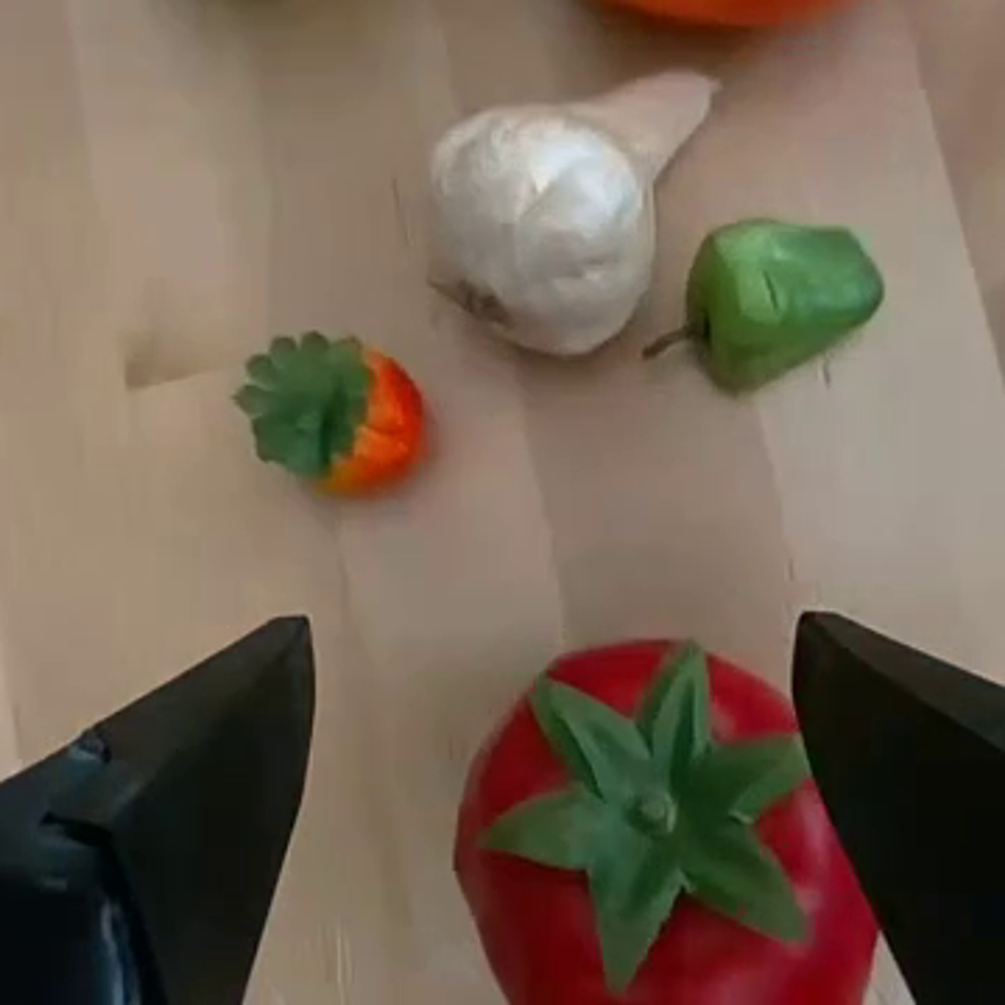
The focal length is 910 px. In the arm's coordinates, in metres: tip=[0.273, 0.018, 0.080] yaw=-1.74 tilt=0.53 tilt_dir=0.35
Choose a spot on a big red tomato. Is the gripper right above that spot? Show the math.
Big red tomato: at (665, 822)
Where the gripper would land: (609, 641)
Gap right in the picture ≈ 0.011 m
Gap up in the picture ≈ -0.023 m
Picture right, in the arm's axes = (cos(yaw), sin(yaw)) = (cos(-1.74), sin(-1.74)) = (-0.168, -0.986)
Picture up, in the arm's axes = (-sin(yaw), cos(yaw)) = (0.986, -0.168)
Move = gap right × picture right + gap up × picture up = 0.011 × (-0.168, -0.986) + (-0.023) × (0.986, -0.168) = (-0.025, -0.007) m
New position = tip + move = (0.273, 0.018) + (-0.025, -0.007) = (0.248, 0.011) m
Length of the move = √((-0.025)² + (-0.007)²) = 0.026 m
Lined up (within 0.02 m)? 0.026 ≥ 0.02, so no
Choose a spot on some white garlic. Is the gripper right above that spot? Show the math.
White garlic: at (540, 207)
Where the gripper would land: (609, 641)
Gap right in the picture ≈ -0.009 m
Gap up in the picture ≈ 0.072 m
Picture right, in the arm's axes = (cos(yaw), sin(yaw)) = (cos(-1.74), sin(-1.74)) = (-0.168, -0.986)
Picture up, in the arm's axes = (-sin(yaw), cos(yaw)) = (0.986, -0.168)
Move = gap right × picture right + gap up × picture up = -0.009 × (-0.168, -0.986) + 0.072 × (0.986, -0.168) = (0.073, -0.003) m
New position = tip + move = (0.273, 0.018) + (0.073, -0.003) = (0.346, 0.015) m
Length of the move = √(0.073² + (-0.003)²) = 0.073 m
Lined up (within 0.02 m)? 0.073 ≥ 0.02, so no
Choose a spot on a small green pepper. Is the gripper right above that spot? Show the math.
Small green pepper: at (777, 291)
Where the gripper would land: (609, 641)
Gap right in the picture ≈ 0.029 m
Gap up in the picture ≈ 0.061 m
Picture right, in the arm's axes = (cos(yaw), sin(yaw)) = (cos(-1.74), sin(-1.74)) = (-0.168, -0.986)
Picture up, in the arm's axes = (-sin(yaw), cos(yaw)) = (0.986, -0.168)
Move = gap right × picture right + gap up × picture up = 0.029 × (-0.168, -0.986) + 0.061 × (0.986, -0.168) = (0.055, -0.039) m
New position = tip + move = (0.273, 0.018) + (0.055, -0.039) = (0.328, -0.021) m
Length of the move = √(0.055² + (-0.039)²) = 0.067 m
Lined up (within 0.02 m)? 0.067 ≥ 0.02, so no
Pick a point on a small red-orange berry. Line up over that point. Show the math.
Small red-orange berry: at (336, 408)
Where the gripper would land: (609, 641)
Gap right in the picture ≈ -0.053 m
Gap up in the picture ≈ 0.043 m
Picture right, in the arm's axes = (cos(yaw), sin(yaw)) = (cos(-1.74), sin(-1.74)) = (-0.168, -0.986)
Picture up, in the arm's axes = (-sin(yaw), cos(yaw)) = (0.986, -0.168)
Move = gap right × picture right + gap up × picture up = -0.053 × (-0.168, -0.986) + 0.043 × (0.986, -0.168) = (0.051, 0.045) m
New position = tip + move = (0.273, 0.018) + (0.051, 0.045) = (0.324, 0.063) m
Length of the move = √(0.051² + 0.045²) = 0.068 m
Already lined up (within 0.02 m)? 0.068 ≥ 0.02, so no
